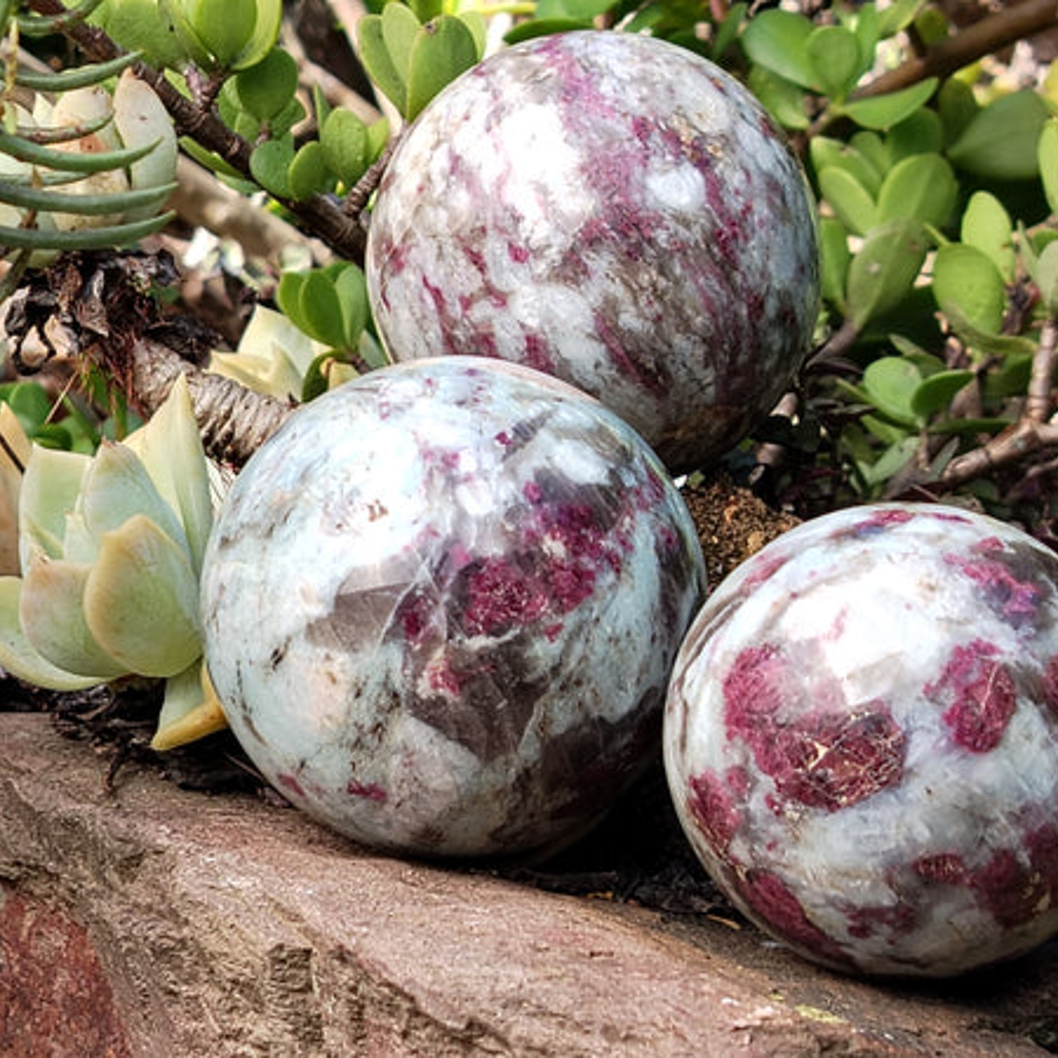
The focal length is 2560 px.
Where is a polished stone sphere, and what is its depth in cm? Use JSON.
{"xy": [452, 607], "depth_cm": 31.5}
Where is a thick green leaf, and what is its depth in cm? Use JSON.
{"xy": [179, 466], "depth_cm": 36.1}
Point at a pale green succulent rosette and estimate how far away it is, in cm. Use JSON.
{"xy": [109, 570], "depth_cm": 33.4}
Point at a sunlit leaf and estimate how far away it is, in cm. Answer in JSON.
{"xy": [3, 631], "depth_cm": 36.0}
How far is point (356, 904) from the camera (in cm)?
31.5
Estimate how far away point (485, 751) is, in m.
0.32
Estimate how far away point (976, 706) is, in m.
0.30
